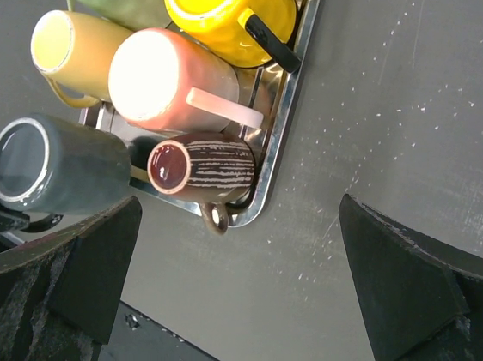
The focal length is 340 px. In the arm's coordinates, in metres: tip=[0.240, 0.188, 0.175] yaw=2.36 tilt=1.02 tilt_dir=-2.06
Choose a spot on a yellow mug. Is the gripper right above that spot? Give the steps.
Yellow mug: at (75, 45)
Going straight down, the gripper lands at: (321, 195)
Offset right in the image ~ -0.184 m
Offset up in the image ~ 0.127 m
Image right, in the arm's axes = (cos(yaw), sin(yaw)) = (cos(2.36), sin(2.36)) = (-0.710, 0.704)
Image up, in the arm's axes = (-sin(yaw), cos(yaw)) = (-0.704, -0.710)
Move = offset right * image right + offset up * image up = -0.184 * (-0.710, 0.704) + 0.127 * (-0.704, -0.710) = (0.041, -0.220) m
Target = tip + move = (0.240, 0.188) + (0.041, -0.220) = (0.281, -0.032) m
Distance to move = sqrt(0.041**2 + (-0.220)**2) = 0.224 m
Lined up (within 0.02 m)? 0.224 >= 0.02, so no
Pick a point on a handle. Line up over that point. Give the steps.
Handle: at (199, 99)
Going straight down, the gripper lands at: (321, 195)
Offset right in the image ~ -0.077 m
Offset up in the image ~ 0.076 m
Image right, in the arm's axes = (cos(yaw), sin(yaw)) = (cos(2.36), sin(2.36)) = (-0.710, 0.704)
Image up, in the arm's axes = (-sin(yaw), cos(yaw)) = (-0.704, -0.710)
Move = offset right * image right + offset up * image up = -0.077 * (-0.710, 0.704) + 0.076 * (-0.704, -0.710) = (0.001, -0.108) m
Target = tip + move = (0.240, 0.188) + (0.001, -0.108) = (0.241, 0.080) m
Distance to move = sqrt(0.001**2 + (-0.108)**2) = 0.108 m
Lined up before the move (within 0.02 m)? 0.108 >= 0.02, so no
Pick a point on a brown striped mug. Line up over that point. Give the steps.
Brown striped mug: at (207, 168)
Going straight down, the gripper lands at: (321, 195)
Offset right in the image ~ -0.071 m
Offset up in the image ~ 0.022 m
Image right, in the arm's axes = (cos(yaw), sin(yaw)) = (cos(2.36), sin(2.36)) = (-0.710, 0.704)
Image up, in the arm's axes = (-sin(yaw), cos(yaw)) = (-0.704, -0.710)
Move = offset right * image right + offset up * image up = -0.071 * (-0.710, 0.704) + 0.022 * (-0.704, -0.710) = (0.035, -0.066) m
Target = tip + move = (0.240, 0.188) + (0.035, -0.066) = (0.275, 0.122) m
Distance to move = sqrt(0.035**2 + (-0.066)**2) = 0.075 m
Lined up before the move (within 0.02 m)? 0.075 >= 0.02, so no
